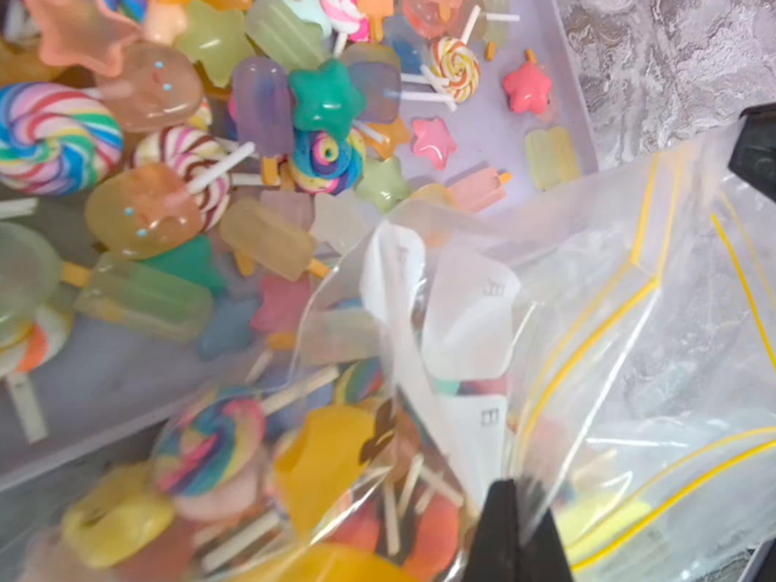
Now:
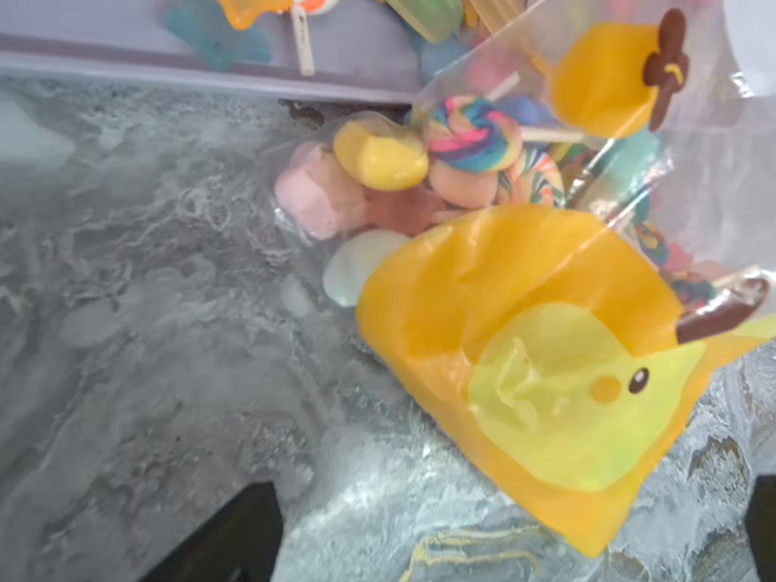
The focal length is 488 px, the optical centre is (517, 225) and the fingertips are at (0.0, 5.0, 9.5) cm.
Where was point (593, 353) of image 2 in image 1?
out of view
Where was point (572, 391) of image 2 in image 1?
out of view
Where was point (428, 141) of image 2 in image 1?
[157, 484]
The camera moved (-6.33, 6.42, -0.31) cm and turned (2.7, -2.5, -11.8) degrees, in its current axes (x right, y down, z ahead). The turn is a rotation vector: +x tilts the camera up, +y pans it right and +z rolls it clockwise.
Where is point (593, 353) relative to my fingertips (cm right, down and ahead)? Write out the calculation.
Same point in image 1: out of view, so can't triangulate
Estimated depth ~ 11.4 cm
Right of the camera ~ 1.8 cm
Down from the camera ~ 2.8 cm
From the fingertips = (right, down, depth) - fingertips = (1.8, 2.8, 11.4) - (0.0, 5.0, 9.5) = (1.8, -2.2, 1.9) cm
Between the fingers? no
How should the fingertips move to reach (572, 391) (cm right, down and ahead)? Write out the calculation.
Same point in image 1: out of view, so can't triangulate
Estimated depth ~ 11.8 cm
Right of the camera ~ 1.3 cm
Down from the camera ~ 3.7 cm
From the fingertips = (right, down, depth) - fingertips = (1.3, 3.7, 11.8) - (0.0, 5.0, 9.5) = (1.3, -1.3, 2.3) cm
Between the fingers? no
